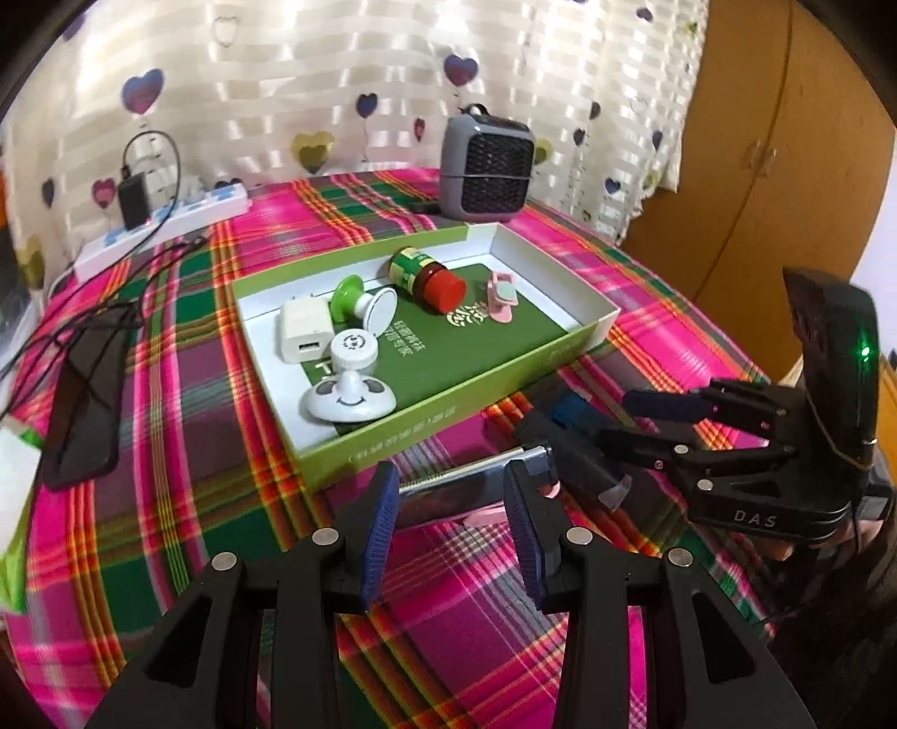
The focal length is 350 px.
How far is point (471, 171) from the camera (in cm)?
32.0
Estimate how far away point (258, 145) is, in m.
0.358
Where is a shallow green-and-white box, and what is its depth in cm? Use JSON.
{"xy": [328, 456], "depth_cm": 13.1}
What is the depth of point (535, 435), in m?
0.167
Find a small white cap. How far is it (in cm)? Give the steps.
Location: (353, 347)
Opposite edges: (331, 351), (378, 347)
Size in the image = √((378 − 331)² + (351 − 347)²) = 47 px
Physical size ≈ 2.6 cm
Distance from the camera = focal length × physical size ÷ size in the image = 350 × 2.6 ÷ 47 = 19.4 cm
